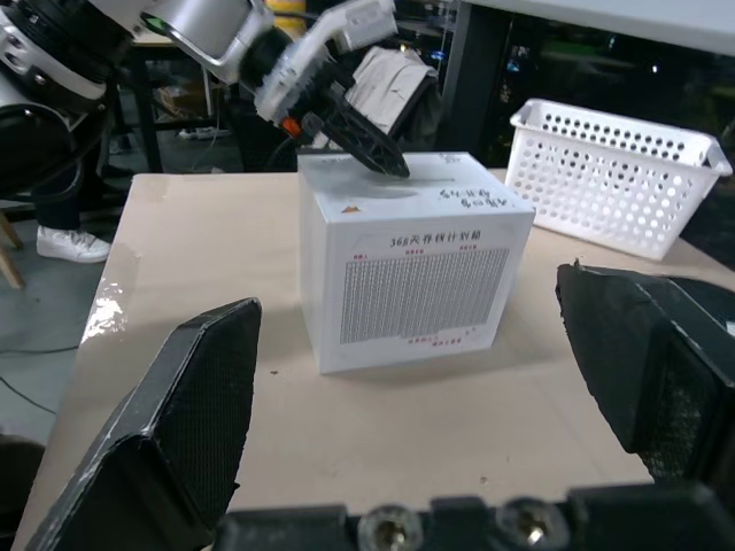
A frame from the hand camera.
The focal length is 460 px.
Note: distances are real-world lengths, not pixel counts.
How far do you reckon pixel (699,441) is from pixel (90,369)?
Going straight from pixel (699,441) to pixel (90,369) covers 39.2 centimeters.

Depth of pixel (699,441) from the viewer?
The z-distance from the camera to pixel (699,441) is 6.1 centimeters.

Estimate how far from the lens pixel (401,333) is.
Seen from the camera, pixel (401,333) lies at a depth of 36.6 centimeters.

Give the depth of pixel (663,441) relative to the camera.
Relative to the camera, pixel (663,441) sits at a depth of 6.9 centimeters.

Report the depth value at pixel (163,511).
In camera coordinates, pixel (163,511) has a depth of 6.2 centimeters.

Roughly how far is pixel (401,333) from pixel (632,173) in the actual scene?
A straight line from pixel (401,333) to pixel (632,173) would be 36.7 centimeters long.

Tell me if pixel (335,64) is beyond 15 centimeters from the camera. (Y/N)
Y

